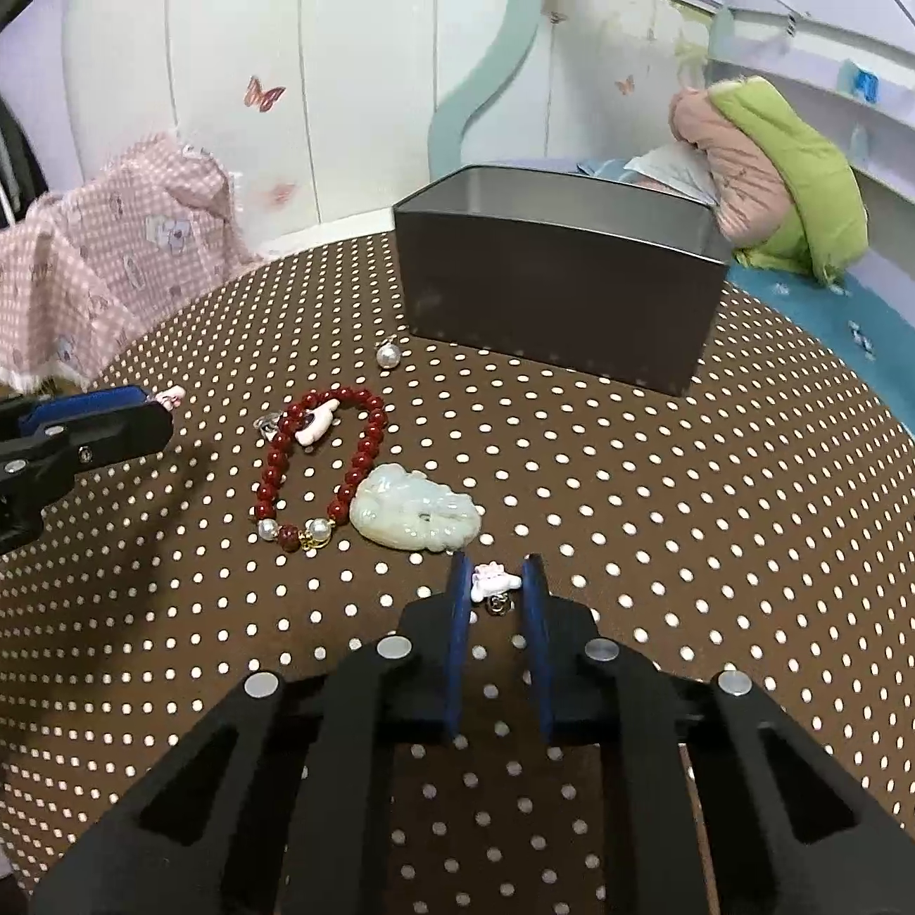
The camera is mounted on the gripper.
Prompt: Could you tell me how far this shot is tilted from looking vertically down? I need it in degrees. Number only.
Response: 40

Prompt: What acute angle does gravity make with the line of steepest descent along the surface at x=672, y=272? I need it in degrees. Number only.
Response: 1

